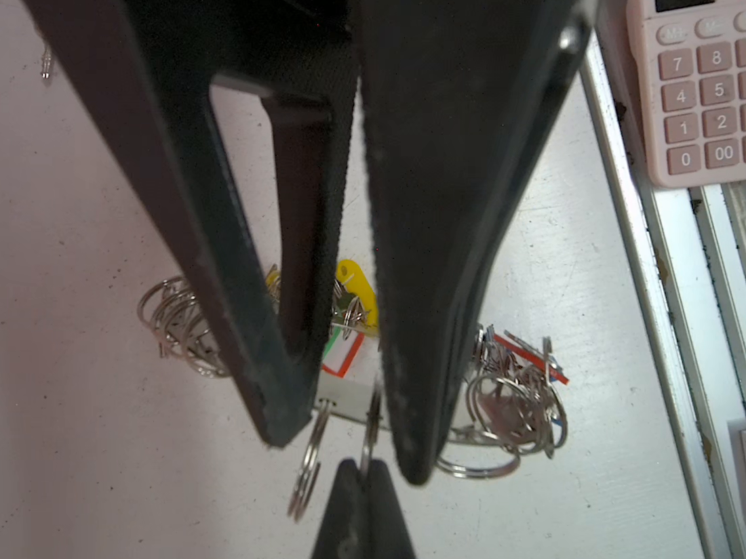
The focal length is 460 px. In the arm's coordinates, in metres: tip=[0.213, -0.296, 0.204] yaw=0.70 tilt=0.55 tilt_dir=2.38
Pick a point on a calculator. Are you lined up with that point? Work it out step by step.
Calculator: pixel (743, 2)
Spot straight below the gripper: (381, 340)
Error right in the picture ≈ 0.206 m
Error up in the picture ≈ 0.181 m
Picture right, in the arm's axes = (cos(yaw), sin(yaw)) = (cos(0.70), sin(0.70)) = (0.765, 0.644)
Picture up, in the arm's axes = (-sin(yaw), cos(yaw)) = (-0.644, 0.765)
Move = error right · picture right + error up · picture up = 0.206 · (0.765, 0.644) + 0.181 · (-0.644, 0.765) = (0.041, 0.271) m
New position = tip + move = (0.213, -0.296) + (0.041, 0.271) = (0.254, -0.025) m
Distance to move = √(0.041² + 0.271²) = 0.274 m
Lined up (within 0.02 m)? 0.274 ≥ 0.02, so no
